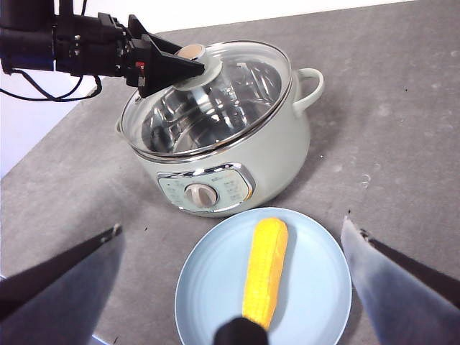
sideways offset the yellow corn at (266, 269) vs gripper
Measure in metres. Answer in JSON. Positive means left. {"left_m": -0.034}
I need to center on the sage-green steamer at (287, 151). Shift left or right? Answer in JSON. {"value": "right"}
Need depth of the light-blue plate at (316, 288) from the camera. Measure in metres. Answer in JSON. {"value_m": 0.352}
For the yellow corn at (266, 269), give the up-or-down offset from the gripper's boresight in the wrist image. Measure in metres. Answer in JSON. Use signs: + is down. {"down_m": 0.154}
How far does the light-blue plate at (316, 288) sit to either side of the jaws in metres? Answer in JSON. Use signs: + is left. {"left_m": -0.088}
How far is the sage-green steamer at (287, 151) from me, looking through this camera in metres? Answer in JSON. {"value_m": 0.404}
